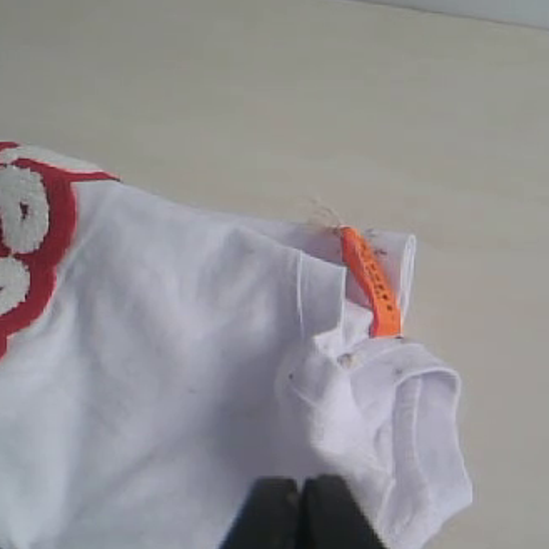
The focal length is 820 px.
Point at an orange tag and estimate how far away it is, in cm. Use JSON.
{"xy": [357, 254], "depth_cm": 35.5}
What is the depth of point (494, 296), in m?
0.386
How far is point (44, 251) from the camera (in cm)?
36.0
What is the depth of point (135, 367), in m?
0.333
